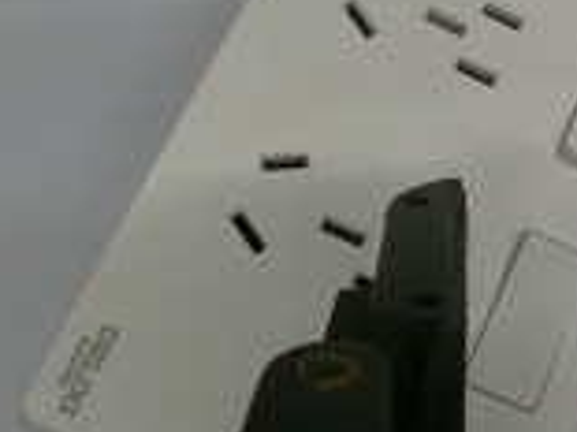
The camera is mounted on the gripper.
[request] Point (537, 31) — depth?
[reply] Roughly 14.7cm
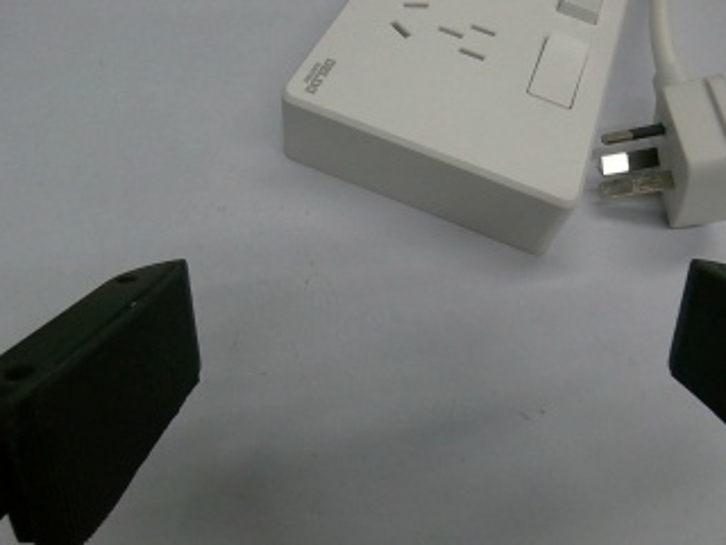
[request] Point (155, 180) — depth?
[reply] Roughly 14.8cm
